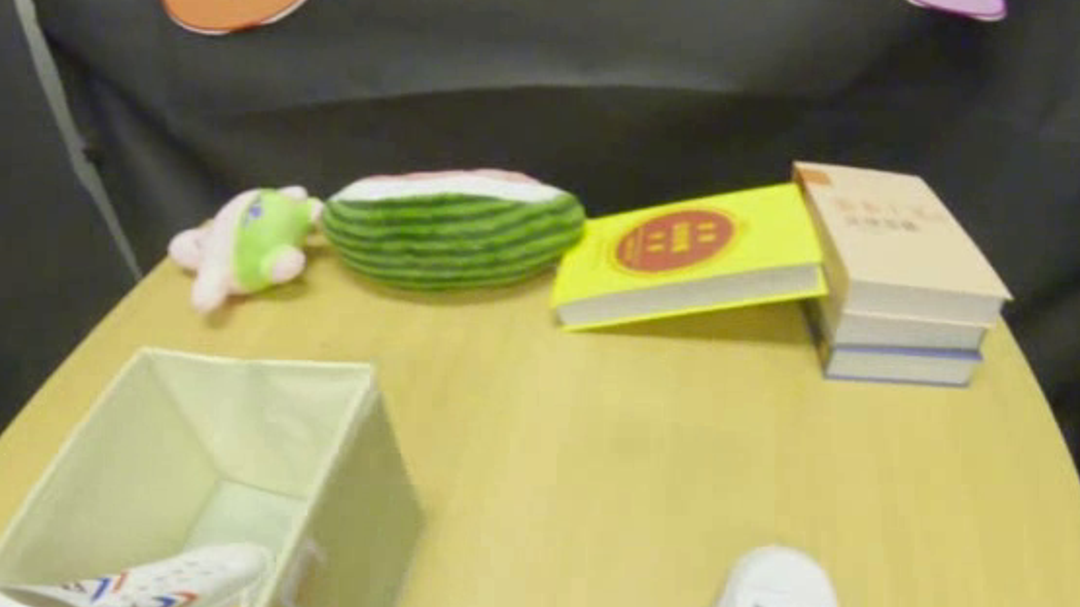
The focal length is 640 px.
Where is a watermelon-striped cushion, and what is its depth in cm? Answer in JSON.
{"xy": [452, 228], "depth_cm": 62.7}
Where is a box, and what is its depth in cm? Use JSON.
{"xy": [339, 454], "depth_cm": 33.0}
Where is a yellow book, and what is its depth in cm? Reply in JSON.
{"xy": [685, 255], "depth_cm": 60.0}
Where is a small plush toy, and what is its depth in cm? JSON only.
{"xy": [246, 244], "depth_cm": 69.6}
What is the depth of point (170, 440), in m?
0.447
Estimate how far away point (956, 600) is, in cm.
36.4
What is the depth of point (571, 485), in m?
0.497
